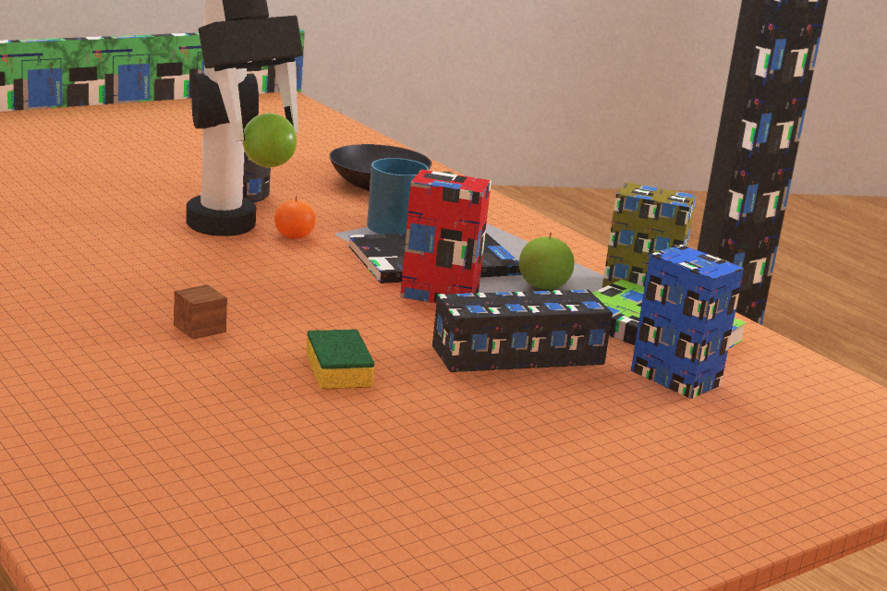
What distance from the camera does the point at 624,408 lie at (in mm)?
1595

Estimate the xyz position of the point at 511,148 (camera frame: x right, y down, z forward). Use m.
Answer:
(0.249, -0.541, 4.850)

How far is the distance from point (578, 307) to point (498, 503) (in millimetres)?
396

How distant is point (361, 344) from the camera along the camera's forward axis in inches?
63.54

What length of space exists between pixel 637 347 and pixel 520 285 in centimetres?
29.8

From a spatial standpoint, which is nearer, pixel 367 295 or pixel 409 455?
pixel 409 455

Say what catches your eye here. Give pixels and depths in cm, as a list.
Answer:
- box [520,330]: 164.8 cm
- sponge [339,359]: 156.9 cm

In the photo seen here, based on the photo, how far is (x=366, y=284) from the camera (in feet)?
6.174

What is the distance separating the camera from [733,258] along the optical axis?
3625 mm

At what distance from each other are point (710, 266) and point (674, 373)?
0.468 ft

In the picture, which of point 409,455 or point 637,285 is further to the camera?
point 637,285

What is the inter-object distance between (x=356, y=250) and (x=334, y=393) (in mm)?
469

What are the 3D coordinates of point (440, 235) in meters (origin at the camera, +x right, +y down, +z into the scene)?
(-0.004, -0.081, 1.804)

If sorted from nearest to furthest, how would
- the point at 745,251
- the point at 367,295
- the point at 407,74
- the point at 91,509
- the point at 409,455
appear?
the point at 91,509 → the point at 409,455 → the point at 367,295 → the point at 745,251 → the point at 407,74

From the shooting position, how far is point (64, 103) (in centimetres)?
258.1

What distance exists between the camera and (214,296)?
1.668 m

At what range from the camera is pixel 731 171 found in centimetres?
346.3

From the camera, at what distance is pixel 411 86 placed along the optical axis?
468.2 centimetres
